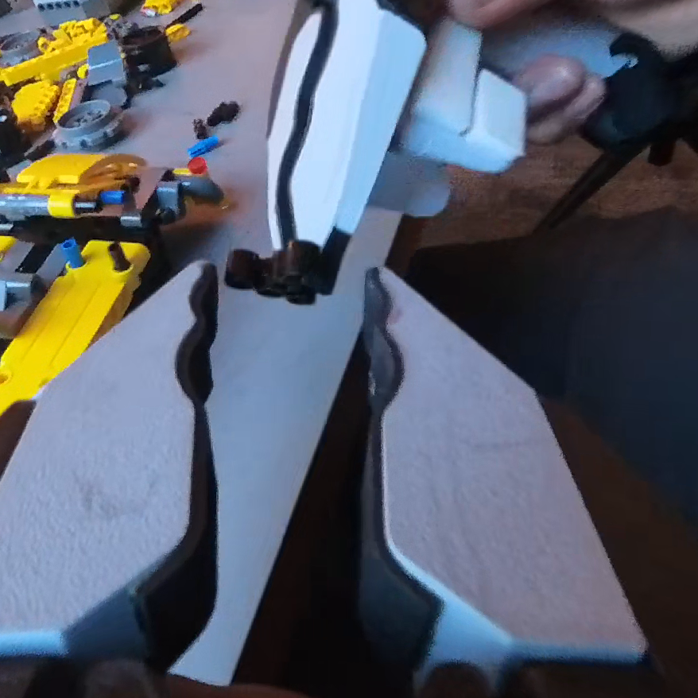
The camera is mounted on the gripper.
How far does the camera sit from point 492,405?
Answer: 9.5 centimetres
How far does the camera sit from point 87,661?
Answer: 6.2 centimetres
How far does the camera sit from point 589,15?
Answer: 21.5 centimetres
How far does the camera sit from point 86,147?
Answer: 32.7 centimetres
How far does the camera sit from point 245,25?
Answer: 41.2 centimetres
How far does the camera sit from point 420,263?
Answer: 39.1 centimetres
